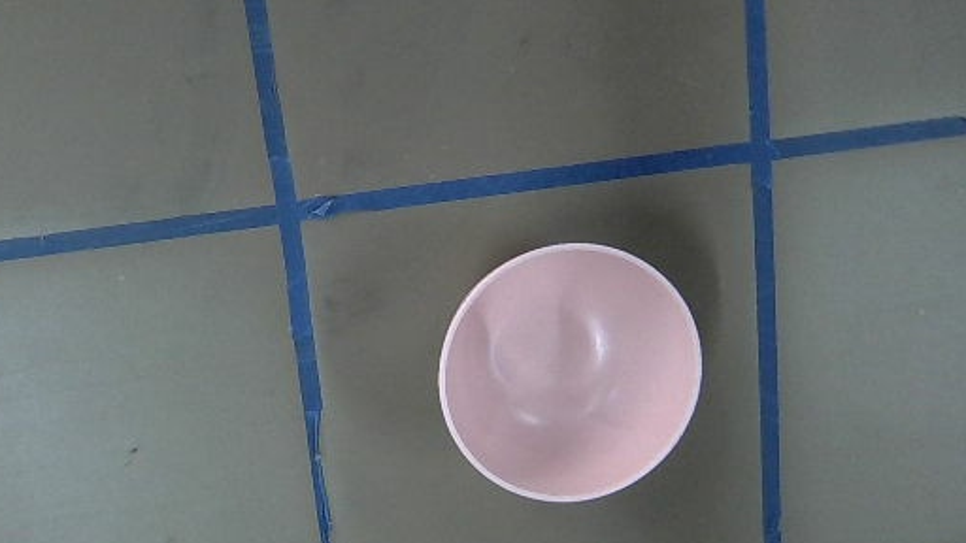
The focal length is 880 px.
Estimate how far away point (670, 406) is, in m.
0.410
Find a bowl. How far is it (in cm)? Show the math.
Location: (568, 376)
Edges: (569, 244), (569, 500)
Span in pixels = 500 − 244 = 256 px
Real span ≈ 12.0 cm
Distance from the camera = focal length × real span / span in pixels = 880 × 12.0 / 256 = 41.2 cm
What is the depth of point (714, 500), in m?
0.467
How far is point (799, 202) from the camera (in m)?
0.439
